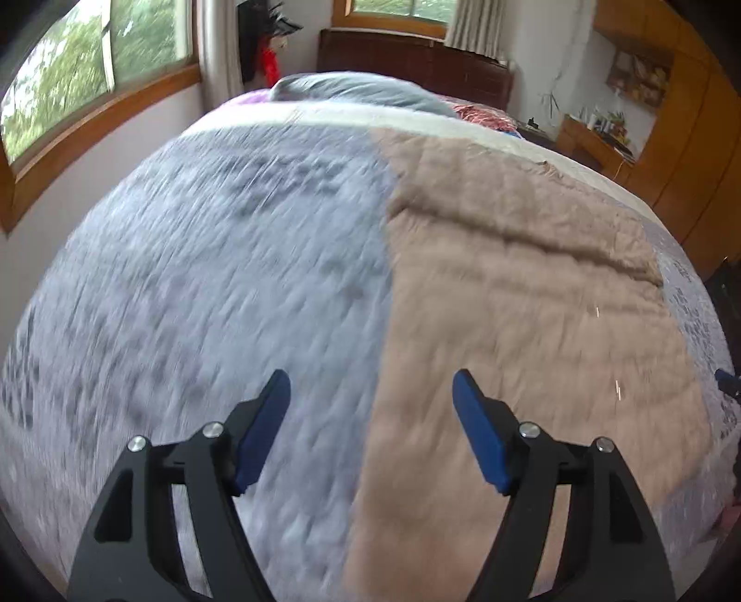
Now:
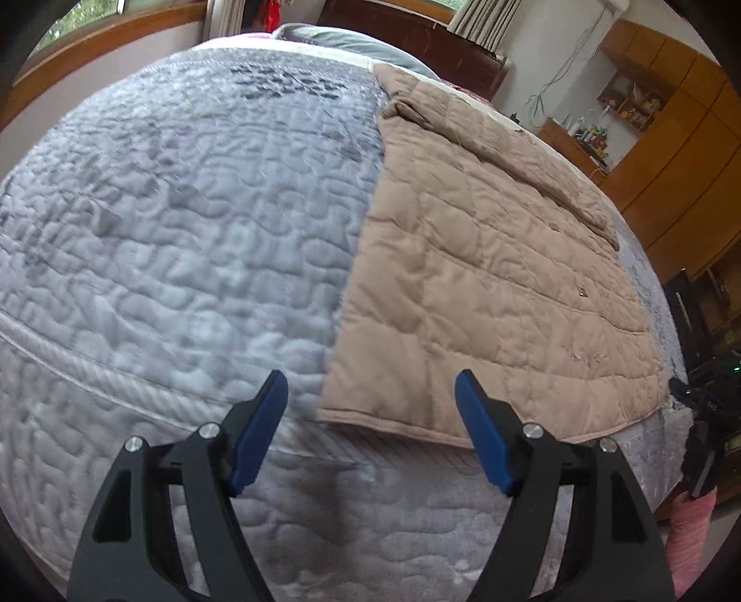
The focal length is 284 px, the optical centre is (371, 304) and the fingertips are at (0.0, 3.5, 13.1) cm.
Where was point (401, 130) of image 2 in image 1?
[410, 236]
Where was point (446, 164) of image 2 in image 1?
[464, 281]
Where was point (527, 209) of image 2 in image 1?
[561, 301]
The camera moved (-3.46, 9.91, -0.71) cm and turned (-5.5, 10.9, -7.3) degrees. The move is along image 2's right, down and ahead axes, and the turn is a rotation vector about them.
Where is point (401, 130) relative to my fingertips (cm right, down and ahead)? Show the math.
Match in image 1: (410, 236)
Lens distortion: too large to triangulate
Depth by eye ~ 24.1 cm
Right of the camera ~ 2.9 cm
Down from the camera ~ -17.2 cm
Offset = (right, down, depth) - fingertips = (2.9, -17.2, 24.1) - (0.0, 3.5, 13.1) = (2.9, -20.7, 11.0) cm
Between the fingers? no
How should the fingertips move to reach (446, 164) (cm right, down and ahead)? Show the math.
Match in image 1: (464, 281)
Lens distortion: too large to triangulate
Depth by eye ~ 23.1 cm
Right of the camera ~ 6.9 cm
Down from the camera ~ -12.9 cm
Offset = (right, down, depth) - fingertips = (6.9, -12.9, 23.1) - (0.0, 3.5, 13.1) = (6.9, -16.4, 10.0) cm
Between the fingers? no
